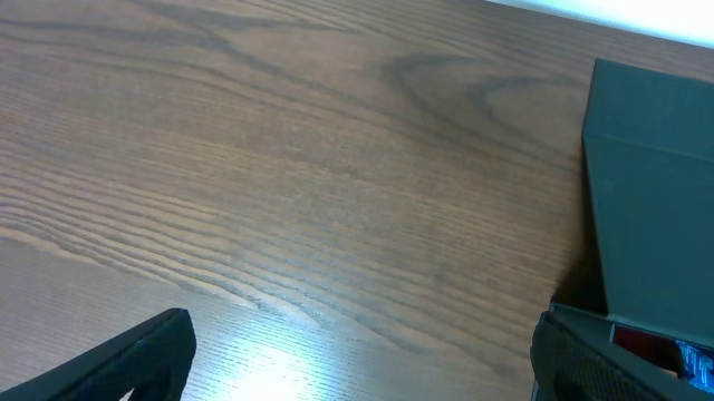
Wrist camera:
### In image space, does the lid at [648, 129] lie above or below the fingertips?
Above.

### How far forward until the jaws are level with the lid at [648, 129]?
26.9 cm.

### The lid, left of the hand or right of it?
Right.

